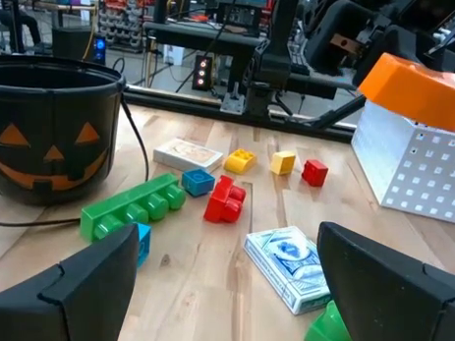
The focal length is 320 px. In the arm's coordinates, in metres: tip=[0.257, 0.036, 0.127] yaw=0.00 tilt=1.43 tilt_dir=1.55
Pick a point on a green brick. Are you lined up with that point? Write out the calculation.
Green brick: at (131, 208)
Spot straight below the gripper: below the image
Offset right in the image ≈ -0.070 m
Offset up in the image ≈ 0.192 m
Image right, in the arm's axes = (cos(yaw), sin(yaw)) = (cos(0.00), sin(0.00)) = (1.000, 0.000)
Image up, in the arm's axes = (-sin(yaw), cos(yaw)) = (0.000, 1.000)
Move = offset right × image right + offset up × image up = -0.070 × (1.000, 0.000) + 0.192 × (0.000, 1.000) = (-0.070, 0.192) m
Target = tip + move = (0.257, 0.036) + (-0.070, 0.192) = (0.187, 0.228) m
Length of the move = √((-0.070)² + 0.192²) = 0.204 m
Lined up (within 0.02 m)? 0.204 ≥ 0.02, so no
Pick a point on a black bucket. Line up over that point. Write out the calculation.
Black bucket: at (32, 133)
Spot straight below the gripper: below the image
Offset right in the image ≈ -0.171 m
Offset up in the image ≈ 0.207 m
Image right, in the arm's axes = (cos(yaw), sin(yaw)) = (cos(0.00), sin(0.00)) = (1.000, 0.000)
Image up, in the arm's axes = (-sin(yaw), cos(yaw)) = (0.000, 1.000)
Move = offset right × image right + offset up × image up = -0.171 × (1.000, 0.000) + 0.207 × (0.000, 1.000) = (-0.171, 0.207) m
Target = tip + move = (0.257, 0.036) + (-0.171, 0.207) = (0.086, 0.243) m
Length of the move = √((-0.171)² + 0.207²) = 0.268 m
Lined up before moving (within 0.02 m)? 0.268 ≥ 0.02, so no
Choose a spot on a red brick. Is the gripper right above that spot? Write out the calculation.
Red brick: at (225, 199)
Spot straight below the gripper: below the image
Offset right in the image ≈ 0.033 m
Offset up in the image ≈ 0.230 m
Image right, in the arm's axes = (cos(yaw), sin(yaw)) = (cos(0.00), sin(0.00)) = (1.000, 0.000)
Image up, in the arm's axes = (-sin(yaw), cos(yaw)) = (0.000, 1.000)
Move = offset right × image right + offset up × image up = 0.033 × (1.000, 0.000) + 0.230 × (0.000, 1.000) = (0.033, 0.230) m
Target = tip + move = (0.257, 0.036) + (0.033, 0.230) = (0.290, 0.266) m
Length of the move = √(0.033² + 0.230²) = 0.232 m
Lined up (within 0.02 m)? 0.232 ≥ 0.02, so no
